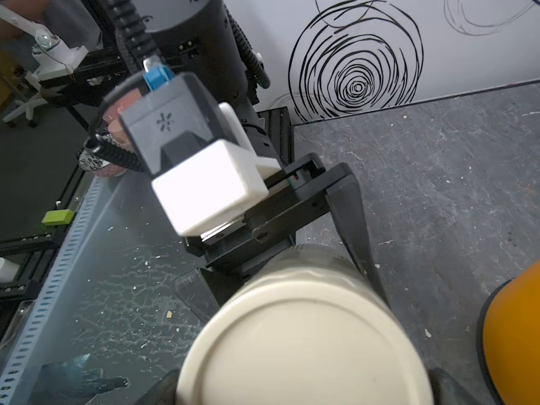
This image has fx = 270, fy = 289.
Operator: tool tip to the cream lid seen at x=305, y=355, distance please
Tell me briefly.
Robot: Roughly 0.8 inches.
